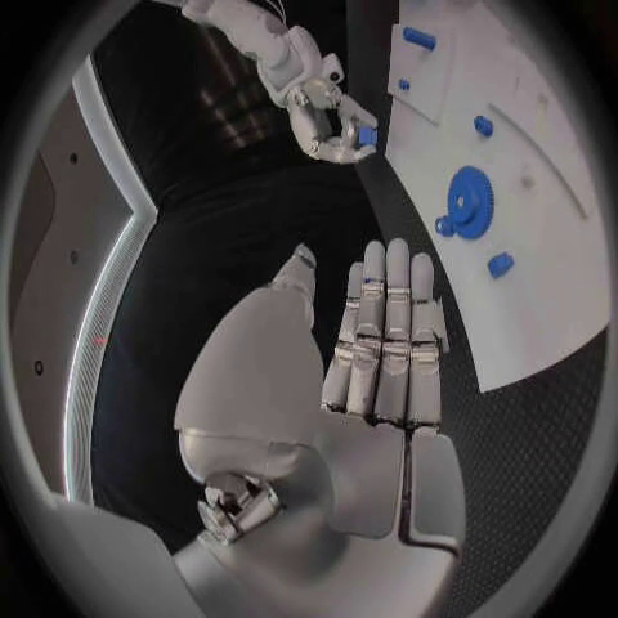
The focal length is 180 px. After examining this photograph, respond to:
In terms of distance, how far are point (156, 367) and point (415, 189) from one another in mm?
1315

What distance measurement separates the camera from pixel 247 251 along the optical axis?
98.5 cm

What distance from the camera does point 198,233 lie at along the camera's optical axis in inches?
46.69

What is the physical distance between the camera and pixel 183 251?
1.150 m

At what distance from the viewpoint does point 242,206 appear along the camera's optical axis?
1.174 metres

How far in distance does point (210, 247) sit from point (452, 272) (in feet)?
4.277

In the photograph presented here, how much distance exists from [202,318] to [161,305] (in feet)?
1.548

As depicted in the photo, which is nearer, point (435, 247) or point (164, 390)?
point (435, 247)

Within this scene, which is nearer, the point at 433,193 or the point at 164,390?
the point at 433,193

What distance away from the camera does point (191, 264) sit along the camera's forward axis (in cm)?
106.7

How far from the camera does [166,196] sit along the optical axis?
143.2cm

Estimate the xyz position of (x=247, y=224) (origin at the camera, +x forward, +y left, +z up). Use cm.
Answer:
(107.8, 42.4, 45.4)

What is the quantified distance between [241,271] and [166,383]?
2.239 ft

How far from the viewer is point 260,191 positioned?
1197mm

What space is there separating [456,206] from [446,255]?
57 mm

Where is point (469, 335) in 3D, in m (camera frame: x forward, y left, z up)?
(0.150, -0.178, -0.023)

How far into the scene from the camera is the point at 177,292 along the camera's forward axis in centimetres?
99.3

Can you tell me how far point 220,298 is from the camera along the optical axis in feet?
2.968

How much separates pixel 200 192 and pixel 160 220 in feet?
2.064

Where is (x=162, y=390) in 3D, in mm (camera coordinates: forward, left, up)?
(738, 837, -367)
